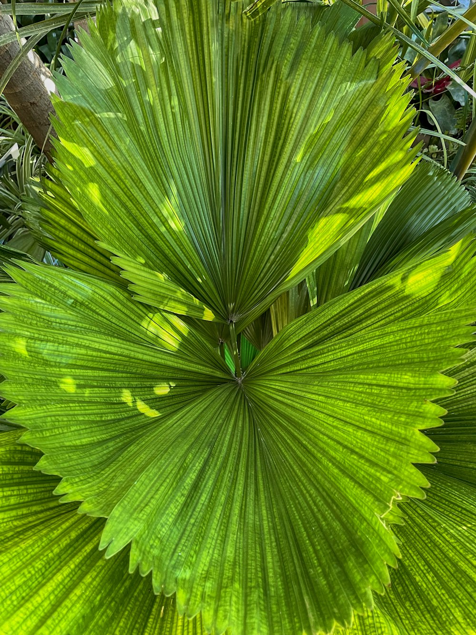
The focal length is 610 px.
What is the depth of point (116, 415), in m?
0.709
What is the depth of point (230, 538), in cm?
62.3
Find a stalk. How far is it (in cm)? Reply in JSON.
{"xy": [235, 350], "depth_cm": 84.7}
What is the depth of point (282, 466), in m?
0.669
